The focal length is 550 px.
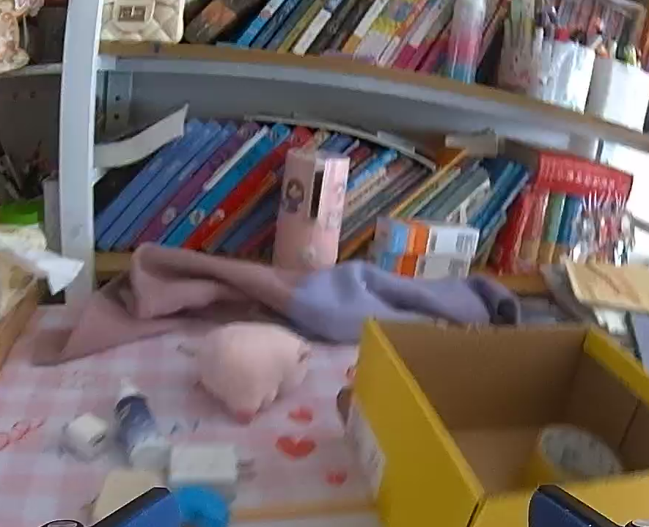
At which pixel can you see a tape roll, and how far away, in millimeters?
(578, 451), 415 millimeters

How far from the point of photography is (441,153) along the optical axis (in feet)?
2.720

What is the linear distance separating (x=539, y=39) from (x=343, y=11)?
269mm

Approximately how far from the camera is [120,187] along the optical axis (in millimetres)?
731

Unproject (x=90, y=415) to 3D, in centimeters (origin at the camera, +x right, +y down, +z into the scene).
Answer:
(-21.6, 13.1, 45.5)

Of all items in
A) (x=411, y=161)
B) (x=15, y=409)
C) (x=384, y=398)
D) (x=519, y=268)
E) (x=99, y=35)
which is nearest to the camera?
(x=384, y=398)

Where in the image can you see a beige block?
[123,491]

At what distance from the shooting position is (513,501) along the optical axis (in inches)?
9.79

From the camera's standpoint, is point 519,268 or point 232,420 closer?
point 232,420

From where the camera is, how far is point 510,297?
0.716 metres

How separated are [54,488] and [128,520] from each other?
328 millimetres

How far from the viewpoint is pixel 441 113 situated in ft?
2.999

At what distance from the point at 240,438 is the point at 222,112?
23.34 inches

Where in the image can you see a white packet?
(203, 462)

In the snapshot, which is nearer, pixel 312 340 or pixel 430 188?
pixel 312 340

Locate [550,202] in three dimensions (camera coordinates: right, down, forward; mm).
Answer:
(398, -119, 919)

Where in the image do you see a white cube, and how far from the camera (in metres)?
(86, 432), 0.397 metres

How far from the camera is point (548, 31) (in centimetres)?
67.5

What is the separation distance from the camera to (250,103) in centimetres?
87.6

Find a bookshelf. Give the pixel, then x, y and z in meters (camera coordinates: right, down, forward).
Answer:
[354, 72], at (0.036, -0.249, 0.681)

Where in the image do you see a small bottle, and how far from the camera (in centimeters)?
(131, 421), 41.0 centimeters

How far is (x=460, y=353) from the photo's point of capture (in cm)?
46.7

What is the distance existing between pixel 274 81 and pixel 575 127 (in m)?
0.482
